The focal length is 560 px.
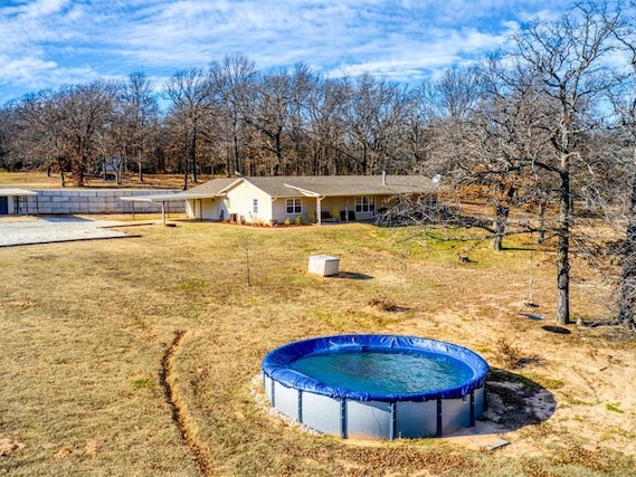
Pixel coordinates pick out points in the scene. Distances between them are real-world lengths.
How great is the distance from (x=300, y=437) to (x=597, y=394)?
6606mm

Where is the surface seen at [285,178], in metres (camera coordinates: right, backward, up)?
(-2.36, -40.31, 4.39)

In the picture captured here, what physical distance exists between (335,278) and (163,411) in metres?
12.7

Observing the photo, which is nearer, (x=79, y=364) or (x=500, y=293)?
(x=79, y=364)

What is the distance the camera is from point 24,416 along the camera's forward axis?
1023cm

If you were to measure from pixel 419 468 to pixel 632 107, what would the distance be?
42.2 ft

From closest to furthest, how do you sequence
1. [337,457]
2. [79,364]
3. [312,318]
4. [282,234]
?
[337,457] → [79,364] → [312,318] → [282,234]

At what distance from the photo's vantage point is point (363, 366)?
1312 centimetres

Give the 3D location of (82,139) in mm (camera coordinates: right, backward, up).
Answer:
(-23381, -54683, 9862)

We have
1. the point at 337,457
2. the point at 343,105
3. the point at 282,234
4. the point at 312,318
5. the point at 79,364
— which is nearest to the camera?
the point at 337,457

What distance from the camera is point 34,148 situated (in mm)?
55789

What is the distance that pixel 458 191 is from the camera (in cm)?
1865

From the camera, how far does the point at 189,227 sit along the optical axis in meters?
35.5

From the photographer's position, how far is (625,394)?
1197 cm

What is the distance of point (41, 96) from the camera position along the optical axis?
6343 cm

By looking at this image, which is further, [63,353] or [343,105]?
[343,105]

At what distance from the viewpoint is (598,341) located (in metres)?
15.5

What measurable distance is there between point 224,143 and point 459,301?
42.4 metres

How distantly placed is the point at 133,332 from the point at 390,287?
33.1 feet

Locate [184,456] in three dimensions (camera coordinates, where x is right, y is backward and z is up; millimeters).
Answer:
(-2183, -9077, -3577)

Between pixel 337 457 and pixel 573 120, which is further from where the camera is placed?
pixel 573 120

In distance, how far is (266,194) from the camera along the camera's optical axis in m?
35.4

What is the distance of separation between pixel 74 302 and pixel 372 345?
32.9 ft
